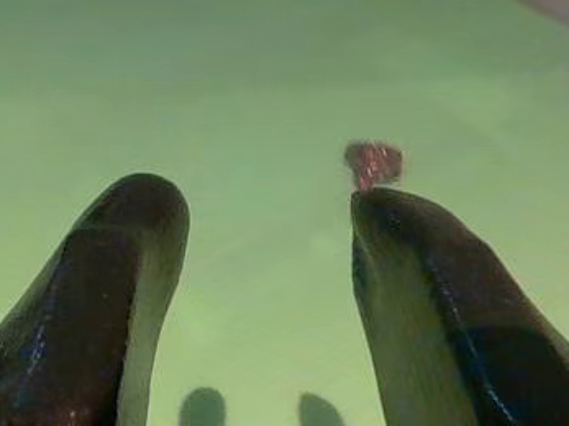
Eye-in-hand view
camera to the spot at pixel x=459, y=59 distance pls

In camera coordinates, the spot at pixel x=459, y=59 has a depth of 353 mm.

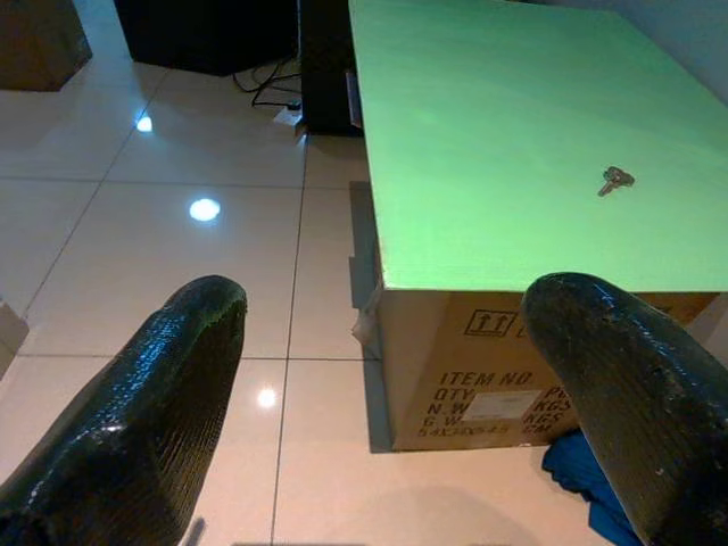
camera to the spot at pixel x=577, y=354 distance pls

In camera coordinates, the spot at pixel x=577, y=354 has a depth of 85 mm.

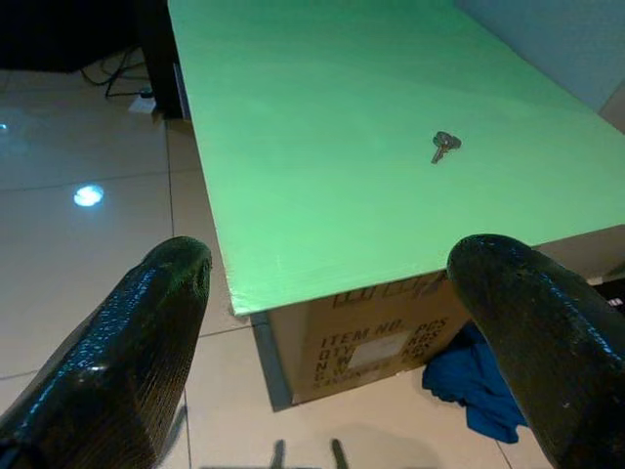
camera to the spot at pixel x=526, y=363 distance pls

In camera coordinates, the spot at pixel x=526, y=363 has a depth of 75 mm.

